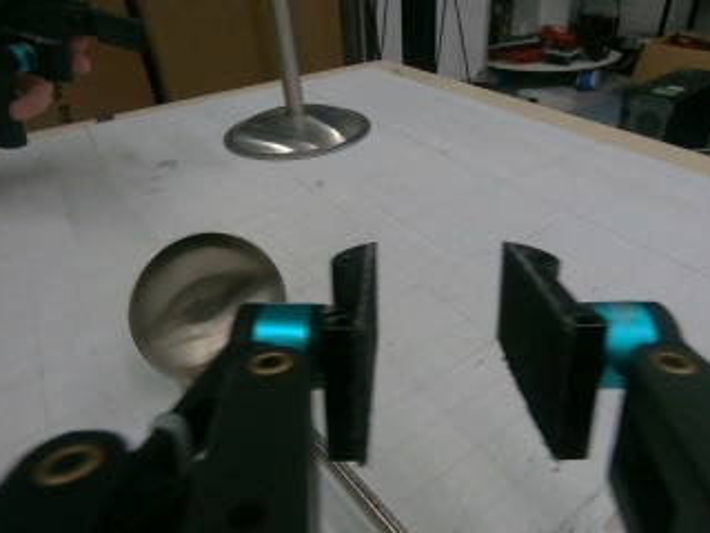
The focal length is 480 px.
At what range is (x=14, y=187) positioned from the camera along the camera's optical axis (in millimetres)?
435

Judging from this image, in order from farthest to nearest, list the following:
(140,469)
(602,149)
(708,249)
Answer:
(602,149), (708,249), (140,469)

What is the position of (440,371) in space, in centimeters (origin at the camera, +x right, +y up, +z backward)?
(4.0, -4.9, -22.2)

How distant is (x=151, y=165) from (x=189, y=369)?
1.004 feet

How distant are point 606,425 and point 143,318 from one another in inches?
7.69

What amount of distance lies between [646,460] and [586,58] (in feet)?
10.324

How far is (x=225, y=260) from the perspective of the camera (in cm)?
22.0

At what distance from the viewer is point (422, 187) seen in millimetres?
377

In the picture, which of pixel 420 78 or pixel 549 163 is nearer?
pixel 549 163

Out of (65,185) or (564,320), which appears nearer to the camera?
(564,320)

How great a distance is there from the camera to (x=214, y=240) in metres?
0.220

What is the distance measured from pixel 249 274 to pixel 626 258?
0.219 m

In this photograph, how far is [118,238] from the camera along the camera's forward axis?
1.147ft

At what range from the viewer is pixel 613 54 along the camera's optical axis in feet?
8.923

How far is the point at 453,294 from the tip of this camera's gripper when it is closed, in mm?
160

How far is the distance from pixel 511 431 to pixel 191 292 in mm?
147

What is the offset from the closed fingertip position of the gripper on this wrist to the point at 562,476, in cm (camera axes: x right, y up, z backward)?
(6.0, -7.2, -6.2)

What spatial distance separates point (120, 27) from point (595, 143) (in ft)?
1.339

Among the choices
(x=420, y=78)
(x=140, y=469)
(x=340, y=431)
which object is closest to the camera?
(x=140, y=469)

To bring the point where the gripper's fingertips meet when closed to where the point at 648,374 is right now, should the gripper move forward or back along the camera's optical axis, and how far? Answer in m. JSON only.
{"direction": "back", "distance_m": 0.050}

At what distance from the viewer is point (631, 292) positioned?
254 mm

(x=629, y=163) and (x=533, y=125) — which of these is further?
(x=533, y=125)

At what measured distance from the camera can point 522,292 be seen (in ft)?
0.295

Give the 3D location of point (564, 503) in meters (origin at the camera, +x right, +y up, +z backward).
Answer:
(0.075, -0.084, -0.166)

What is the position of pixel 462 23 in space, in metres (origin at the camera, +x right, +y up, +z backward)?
(0.533, 1.196, -2.330)

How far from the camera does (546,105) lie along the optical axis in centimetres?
248.0

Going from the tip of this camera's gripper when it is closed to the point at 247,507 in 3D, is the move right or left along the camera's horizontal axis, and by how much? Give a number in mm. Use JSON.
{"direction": "left", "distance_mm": 27}
